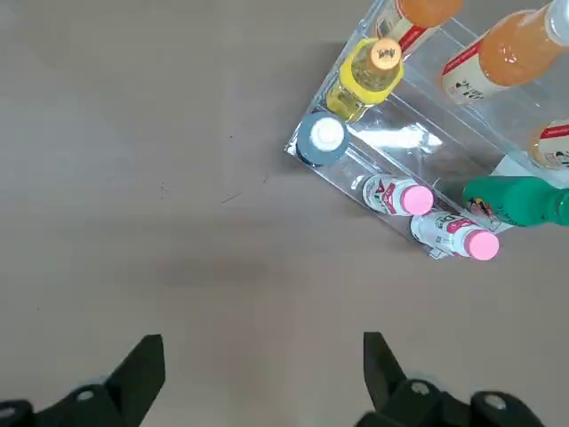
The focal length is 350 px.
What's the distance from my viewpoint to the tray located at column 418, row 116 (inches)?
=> Around 21.7 in
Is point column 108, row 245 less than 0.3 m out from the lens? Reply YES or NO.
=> NO
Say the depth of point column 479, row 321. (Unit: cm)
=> Around 67.4 cm
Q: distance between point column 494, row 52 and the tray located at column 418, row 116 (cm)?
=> Around 24.0 cm
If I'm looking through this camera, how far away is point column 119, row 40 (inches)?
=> Around 24.3 in
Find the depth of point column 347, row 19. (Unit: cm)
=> Around 60.9 cm
